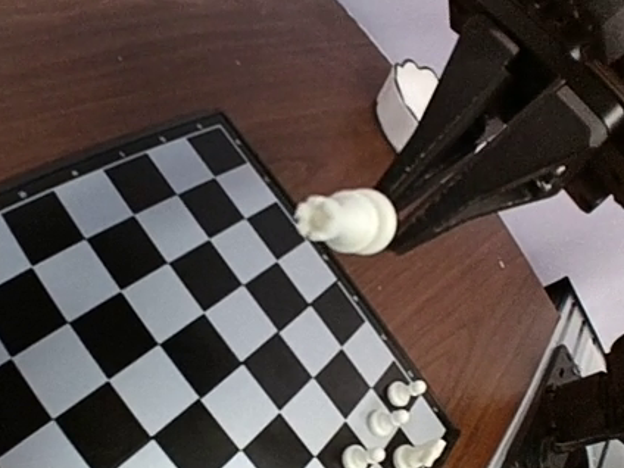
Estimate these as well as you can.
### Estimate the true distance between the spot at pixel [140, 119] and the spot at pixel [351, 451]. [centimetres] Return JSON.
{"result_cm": 23.9}

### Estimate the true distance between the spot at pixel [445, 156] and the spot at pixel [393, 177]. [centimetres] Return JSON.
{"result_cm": 1.9}

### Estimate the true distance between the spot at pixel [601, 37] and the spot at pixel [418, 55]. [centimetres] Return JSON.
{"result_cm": 56.8}

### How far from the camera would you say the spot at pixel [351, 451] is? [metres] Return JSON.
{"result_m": 0.252}

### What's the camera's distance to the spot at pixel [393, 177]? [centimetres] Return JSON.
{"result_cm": 16.3}

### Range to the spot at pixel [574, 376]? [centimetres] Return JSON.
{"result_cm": 48.6}

